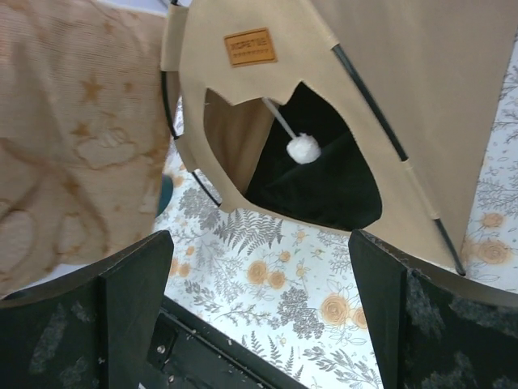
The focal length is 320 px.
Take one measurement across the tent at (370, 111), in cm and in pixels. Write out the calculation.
True size ≈ 40.8 cm
Edges: (161, 65), (488, 137)
Size in pixels = √((488 − 161)² + (137 − 65)²) = 335 px
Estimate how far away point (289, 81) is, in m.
0.295
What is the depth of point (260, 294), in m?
0.516
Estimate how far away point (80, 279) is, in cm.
8.7
